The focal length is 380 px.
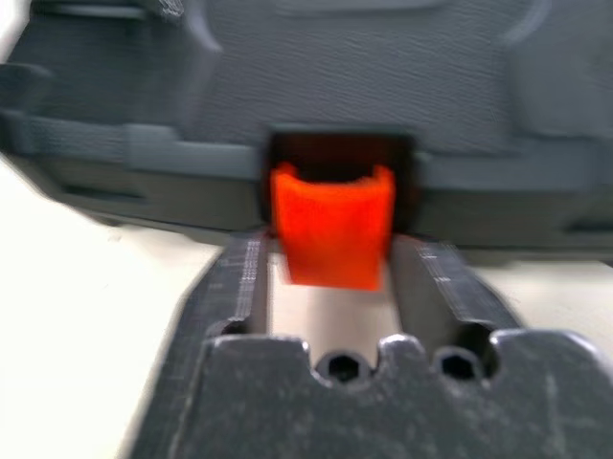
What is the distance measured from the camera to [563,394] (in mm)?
49

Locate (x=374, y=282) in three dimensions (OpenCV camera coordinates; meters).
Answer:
(0.020, 0.015, 0.103)

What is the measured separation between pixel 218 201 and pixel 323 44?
2.10 inches

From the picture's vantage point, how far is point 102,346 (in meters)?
0.13

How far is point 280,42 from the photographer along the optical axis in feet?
0.35

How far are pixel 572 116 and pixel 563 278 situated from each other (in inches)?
2.75

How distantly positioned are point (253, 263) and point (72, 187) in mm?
88

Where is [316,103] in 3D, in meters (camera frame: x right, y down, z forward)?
(0.003, -0.032, 0.097)

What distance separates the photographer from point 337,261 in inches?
3.89

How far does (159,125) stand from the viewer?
0.335 ft

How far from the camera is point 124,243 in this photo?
0.477 ft

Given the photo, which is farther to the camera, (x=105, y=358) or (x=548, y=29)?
(x=105, y=358)

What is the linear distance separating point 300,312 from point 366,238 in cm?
5.4

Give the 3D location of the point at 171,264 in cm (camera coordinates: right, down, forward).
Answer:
(-4.9, 1.4, 13.8)

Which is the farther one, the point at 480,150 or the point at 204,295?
the point at 480,150

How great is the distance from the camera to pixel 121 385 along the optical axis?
12.3 centimetres

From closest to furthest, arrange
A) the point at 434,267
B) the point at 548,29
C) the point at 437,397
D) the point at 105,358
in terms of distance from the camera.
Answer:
the point at 437,397 → the point at 434,267 → the point at 548,29 → the point at 105,358

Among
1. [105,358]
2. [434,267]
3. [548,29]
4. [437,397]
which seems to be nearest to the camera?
[437,397]

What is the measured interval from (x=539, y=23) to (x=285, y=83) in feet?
0.23

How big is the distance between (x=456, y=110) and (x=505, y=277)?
2.99 inches

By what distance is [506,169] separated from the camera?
92mm

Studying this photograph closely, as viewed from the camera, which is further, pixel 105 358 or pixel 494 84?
pixel 105 358

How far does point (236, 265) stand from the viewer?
0.08 meters
